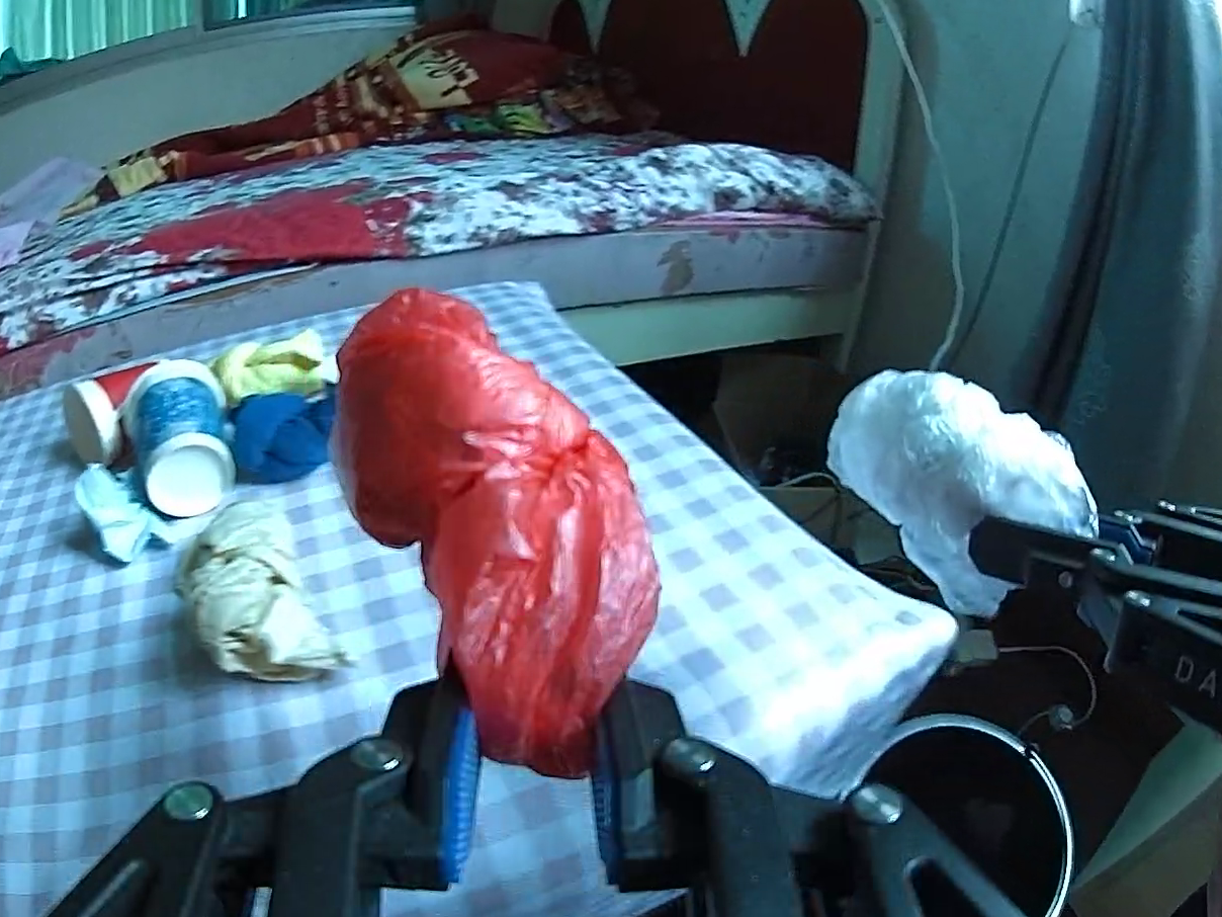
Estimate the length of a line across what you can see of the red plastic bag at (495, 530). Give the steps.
Real span ≈ 3.9 cm
Opposite edges: (422, 571), (624, 460)
Apparent span = √((624 − 422)² + (571 − 460)²) = 230 px
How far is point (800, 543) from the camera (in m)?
0.304
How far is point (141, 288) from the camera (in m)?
0.550
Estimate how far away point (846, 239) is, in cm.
89.9
